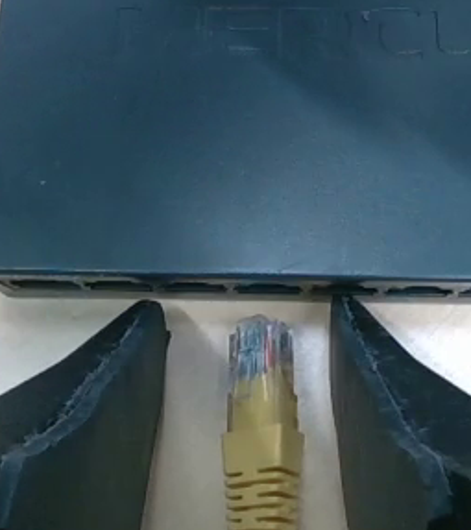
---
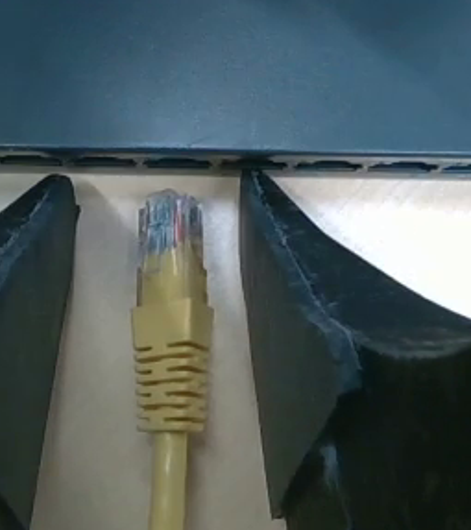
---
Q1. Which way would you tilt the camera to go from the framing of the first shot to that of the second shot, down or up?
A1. down

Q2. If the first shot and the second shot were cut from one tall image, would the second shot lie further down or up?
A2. down

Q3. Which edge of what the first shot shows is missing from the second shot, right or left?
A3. left

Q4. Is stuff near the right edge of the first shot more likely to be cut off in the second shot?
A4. no

